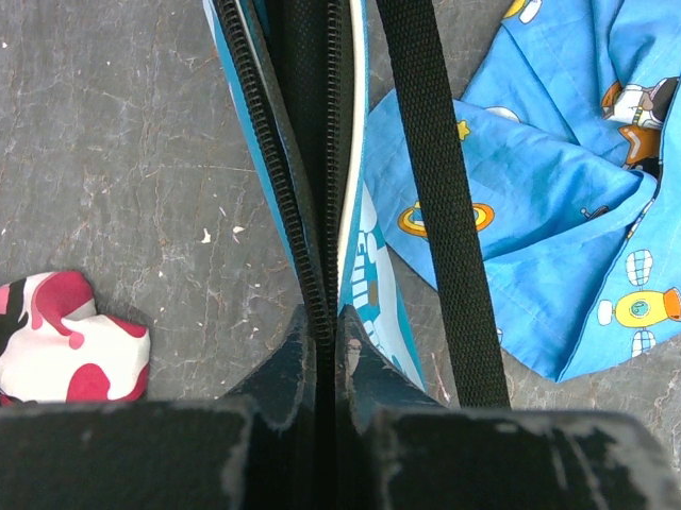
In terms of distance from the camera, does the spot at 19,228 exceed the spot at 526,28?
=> yes
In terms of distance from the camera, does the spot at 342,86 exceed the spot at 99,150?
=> no
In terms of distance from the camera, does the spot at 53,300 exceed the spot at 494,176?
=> yes
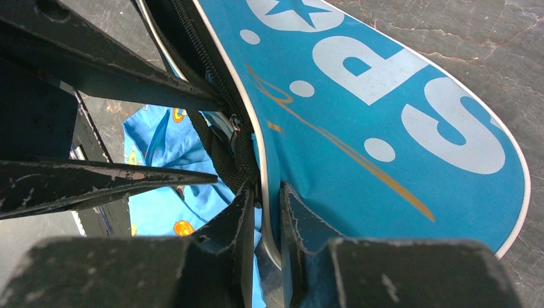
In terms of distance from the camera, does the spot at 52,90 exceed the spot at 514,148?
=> no
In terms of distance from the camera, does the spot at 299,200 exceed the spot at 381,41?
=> no
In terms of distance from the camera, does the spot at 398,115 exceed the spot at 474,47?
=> no
